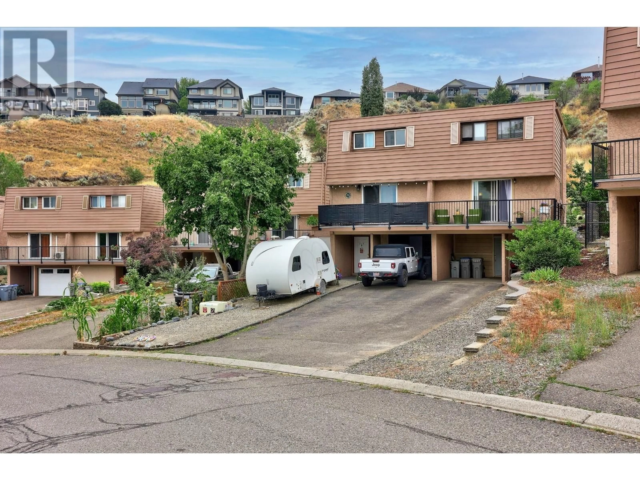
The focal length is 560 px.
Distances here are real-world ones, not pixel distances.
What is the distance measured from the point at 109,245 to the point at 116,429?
33070 millimetres

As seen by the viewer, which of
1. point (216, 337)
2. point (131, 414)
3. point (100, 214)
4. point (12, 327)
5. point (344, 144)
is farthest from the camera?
point (100, 214)

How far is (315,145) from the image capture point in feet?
239

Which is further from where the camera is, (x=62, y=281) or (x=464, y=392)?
(x=62, y=281)

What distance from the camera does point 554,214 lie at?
78.3 feet

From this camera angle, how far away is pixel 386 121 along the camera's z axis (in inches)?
1131

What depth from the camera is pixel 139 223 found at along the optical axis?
1483 inches

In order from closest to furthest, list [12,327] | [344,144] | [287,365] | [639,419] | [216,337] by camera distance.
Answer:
[639,419], [287,365], [216,337], [12,327], [344,144]

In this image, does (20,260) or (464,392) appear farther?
(20,260)

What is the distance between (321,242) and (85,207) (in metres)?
22.6

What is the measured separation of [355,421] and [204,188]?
17273 mm

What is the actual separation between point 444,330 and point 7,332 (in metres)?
16.4

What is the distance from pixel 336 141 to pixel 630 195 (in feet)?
51.4

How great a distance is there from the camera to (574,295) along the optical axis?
1391 cm

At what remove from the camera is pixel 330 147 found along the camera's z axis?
1180 inches

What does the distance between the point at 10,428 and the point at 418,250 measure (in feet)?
74.5

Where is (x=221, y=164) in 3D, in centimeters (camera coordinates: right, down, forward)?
(-388, -298, 2228)

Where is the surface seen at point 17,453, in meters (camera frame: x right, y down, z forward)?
(-3.64, 2.58, 6.80)

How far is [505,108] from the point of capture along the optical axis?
26.0m

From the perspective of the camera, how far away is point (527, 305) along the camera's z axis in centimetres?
1334

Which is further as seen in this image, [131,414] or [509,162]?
[509,162]

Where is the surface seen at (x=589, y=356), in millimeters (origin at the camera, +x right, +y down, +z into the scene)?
(4661, 2006, 9750)

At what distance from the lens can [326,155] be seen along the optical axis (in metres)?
30.7
